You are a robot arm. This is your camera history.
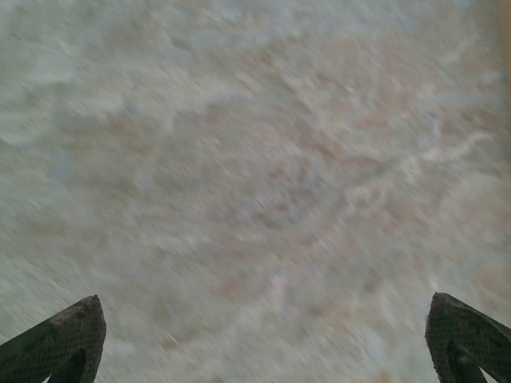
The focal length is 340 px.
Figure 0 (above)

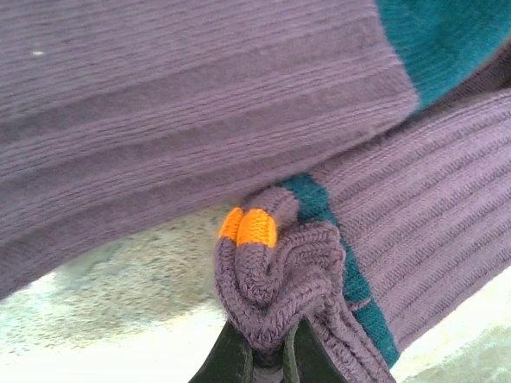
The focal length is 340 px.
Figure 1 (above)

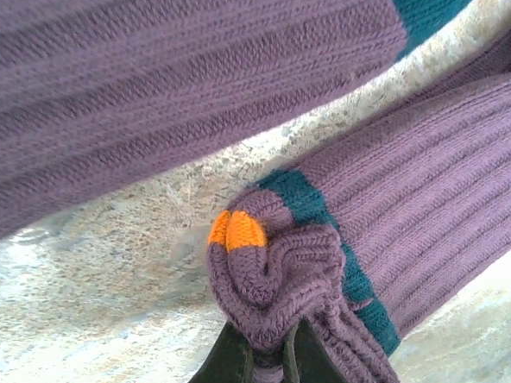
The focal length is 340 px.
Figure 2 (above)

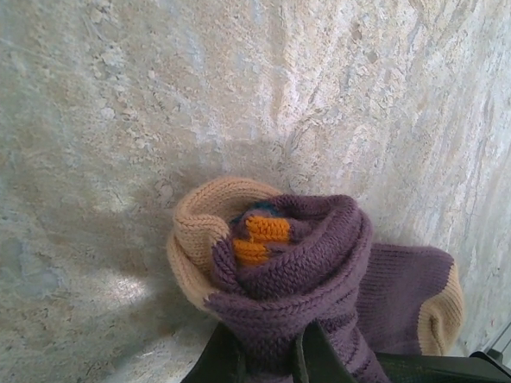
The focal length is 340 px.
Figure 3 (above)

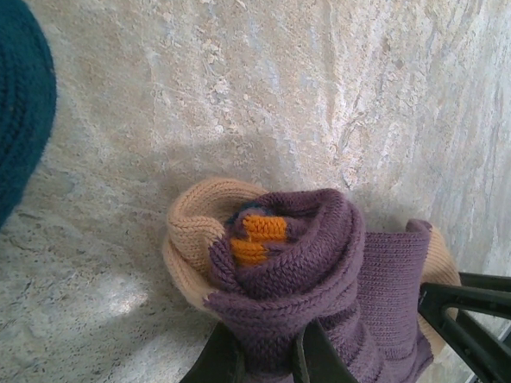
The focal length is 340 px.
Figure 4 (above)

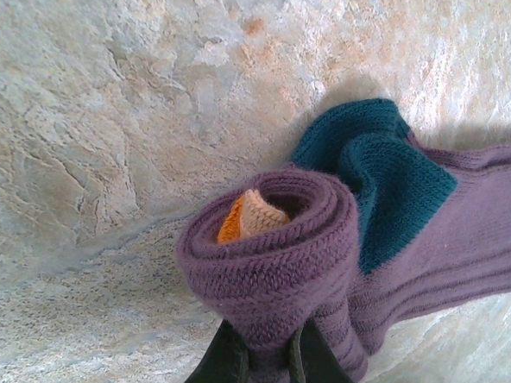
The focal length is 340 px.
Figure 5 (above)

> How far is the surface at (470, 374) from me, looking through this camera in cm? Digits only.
23.3
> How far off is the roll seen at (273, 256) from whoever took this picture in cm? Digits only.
6.7
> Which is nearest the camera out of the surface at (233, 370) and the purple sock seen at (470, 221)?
surface at (233, 370)
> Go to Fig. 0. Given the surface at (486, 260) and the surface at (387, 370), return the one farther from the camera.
surface at (486, 260)
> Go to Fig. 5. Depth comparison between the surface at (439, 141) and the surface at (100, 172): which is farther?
surface at (439, 141)
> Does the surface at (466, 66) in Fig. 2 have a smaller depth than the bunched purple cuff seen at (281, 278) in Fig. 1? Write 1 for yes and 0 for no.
0
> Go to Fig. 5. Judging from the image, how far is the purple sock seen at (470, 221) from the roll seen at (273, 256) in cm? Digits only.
12.4
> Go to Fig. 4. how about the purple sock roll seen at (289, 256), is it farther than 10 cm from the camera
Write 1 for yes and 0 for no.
0
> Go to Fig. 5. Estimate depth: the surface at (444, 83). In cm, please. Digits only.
11.9
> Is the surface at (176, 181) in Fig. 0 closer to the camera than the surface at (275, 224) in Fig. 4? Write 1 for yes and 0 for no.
0
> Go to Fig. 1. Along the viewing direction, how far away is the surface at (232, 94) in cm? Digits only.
7.7
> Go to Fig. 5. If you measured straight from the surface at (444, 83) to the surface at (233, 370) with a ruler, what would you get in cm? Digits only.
11.7
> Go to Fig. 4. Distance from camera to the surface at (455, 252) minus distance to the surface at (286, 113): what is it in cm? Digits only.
10.4
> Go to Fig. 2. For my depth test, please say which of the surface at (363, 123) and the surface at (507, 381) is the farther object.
surface at (507, 381)
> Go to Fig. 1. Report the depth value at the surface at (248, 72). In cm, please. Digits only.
7.8
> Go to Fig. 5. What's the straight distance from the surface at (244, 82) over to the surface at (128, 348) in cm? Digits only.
8.6
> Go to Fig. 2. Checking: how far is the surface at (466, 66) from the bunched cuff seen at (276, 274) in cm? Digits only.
8.6
